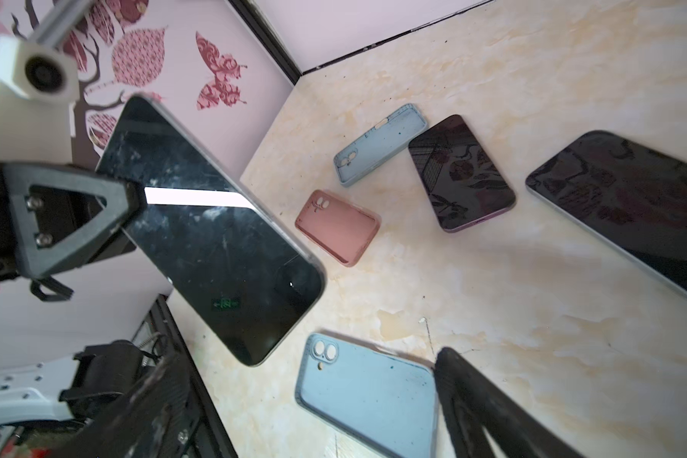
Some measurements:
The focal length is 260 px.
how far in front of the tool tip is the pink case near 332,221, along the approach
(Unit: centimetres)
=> About 28.9 cm
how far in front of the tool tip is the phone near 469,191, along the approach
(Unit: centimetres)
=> About 19.3 cm
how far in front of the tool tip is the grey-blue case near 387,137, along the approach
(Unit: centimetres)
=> About 35.0 cm
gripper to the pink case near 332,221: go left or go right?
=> Right
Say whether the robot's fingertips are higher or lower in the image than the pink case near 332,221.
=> Lower
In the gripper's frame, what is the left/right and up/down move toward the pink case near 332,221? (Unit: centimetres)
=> 3.9 cm right, 9.6 cm down
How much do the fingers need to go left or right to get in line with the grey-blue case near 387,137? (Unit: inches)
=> 5.0 in right
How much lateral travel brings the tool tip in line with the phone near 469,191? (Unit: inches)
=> 6.8 in right
